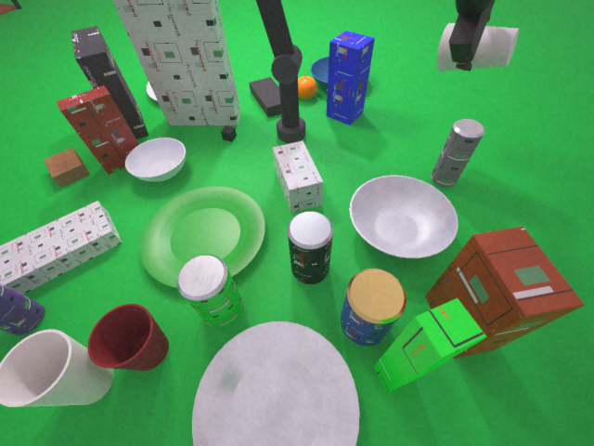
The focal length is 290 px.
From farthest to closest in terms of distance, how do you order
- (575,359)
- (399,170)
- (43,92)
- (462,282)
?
(43,92) → (399,170) → (575,359) → (462,282)

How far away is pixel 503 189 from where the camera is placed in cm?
61.0

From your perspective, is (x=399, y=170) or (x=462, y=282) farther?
(x=399, y=170)

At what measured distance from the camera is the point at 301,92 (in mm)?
802

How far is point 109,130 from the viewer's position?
2.037 ft

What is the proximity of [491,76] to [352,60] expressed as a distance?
52.1 cm

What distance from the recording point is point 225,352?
42.2cm

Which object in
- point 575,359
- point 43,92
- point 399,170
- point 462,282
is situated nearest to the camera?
point 462,282

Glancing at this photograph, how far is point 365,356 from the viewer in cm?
42.9

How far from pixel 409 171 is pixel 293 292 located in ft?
1.24

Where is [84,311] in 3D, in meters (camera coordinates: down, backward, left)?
(0.146, -0.485, 0.349)

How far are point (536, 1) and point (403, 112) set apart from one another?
1020 millimetres

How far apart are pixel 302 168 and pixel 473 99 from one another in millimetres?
575

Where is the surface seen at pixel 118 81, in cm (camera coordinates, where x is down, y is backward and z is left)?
(-30.9, -64.5, 39.1)

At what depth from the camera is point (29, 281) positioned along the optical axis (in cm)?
49.8

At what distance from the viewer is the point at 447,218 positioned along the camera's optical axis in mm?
526

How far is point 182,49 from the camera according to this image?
24.71 inches

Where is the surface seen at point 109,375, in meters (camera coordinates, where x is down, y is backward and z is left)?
(0.213, -0.412, 0.263)

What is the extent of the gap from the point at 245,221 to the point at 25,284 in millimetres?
381

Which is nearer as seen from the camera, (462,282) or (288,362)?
(462,282)

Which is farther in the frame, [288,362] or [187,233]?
[187,233]

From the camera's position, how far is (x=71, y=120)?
0.57m

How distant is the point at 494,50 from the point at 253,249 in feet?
1.74
